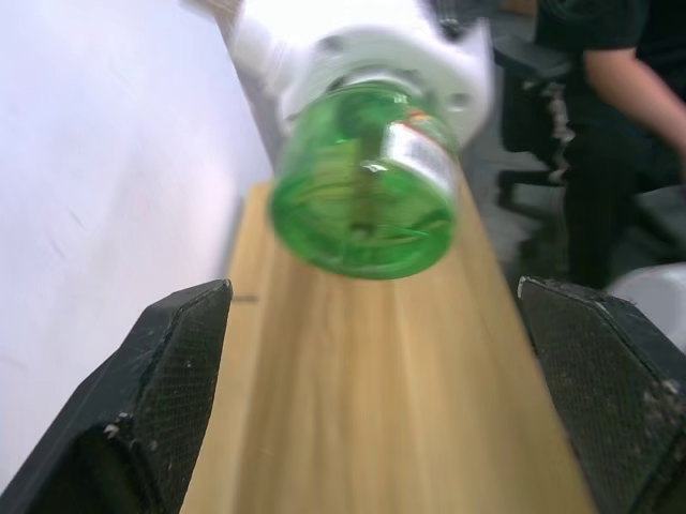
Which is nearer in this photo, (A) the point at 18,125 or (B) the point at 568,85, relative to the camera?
(A) the point at 18,125

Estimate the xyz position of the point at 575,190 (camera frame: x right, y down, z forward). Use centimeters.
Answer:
(51.7, -14.5, 92.9)

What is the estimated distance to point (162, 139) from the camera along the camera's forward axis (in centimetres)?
42.1

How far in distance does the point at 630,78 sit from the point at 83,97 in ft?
3.292

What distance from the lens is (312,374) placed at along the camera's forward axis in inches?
14.60

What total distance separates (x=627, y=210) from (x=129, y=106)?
96.5 cm

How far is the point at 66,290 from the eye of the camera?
26.9 cm

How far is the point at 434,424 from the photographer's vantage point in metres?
0.313

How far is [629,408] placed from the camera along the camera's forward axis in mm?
65

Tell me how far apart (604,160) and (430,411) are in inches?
32.75

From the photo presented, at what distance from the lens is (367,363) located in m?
0.366

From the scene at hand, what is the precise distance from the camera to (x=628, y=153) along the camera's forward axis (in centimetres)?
89.1

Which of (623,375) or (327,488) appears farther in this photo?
(327,488)

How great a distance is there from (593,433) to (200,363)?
0.238 feet

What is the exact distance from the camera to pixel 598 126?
2.955 feet

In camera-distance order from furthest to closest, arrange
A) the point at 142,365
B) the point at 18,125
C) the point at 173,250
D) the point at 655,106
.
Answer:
the point at 655,106 > the point at 173,250 > the point at 18,125 > the point at 142,365

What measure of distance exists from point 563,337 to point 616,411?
1.8 centimetres

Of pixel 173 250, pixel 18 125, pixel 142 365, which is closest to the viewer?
pixel 142 365

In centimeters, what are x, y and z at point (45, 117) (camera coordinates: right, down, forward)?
(-19.9, -9.3, 28.0)

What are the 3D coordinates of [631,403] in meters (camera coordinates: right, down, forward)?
(0.045, 0.023, 0.065)

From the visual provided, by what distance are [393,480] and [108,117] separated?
0.359 meters

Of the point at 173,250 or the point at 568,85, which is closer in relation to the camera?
the point at 173,250

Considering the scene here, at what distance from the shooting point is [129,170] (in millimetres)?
359
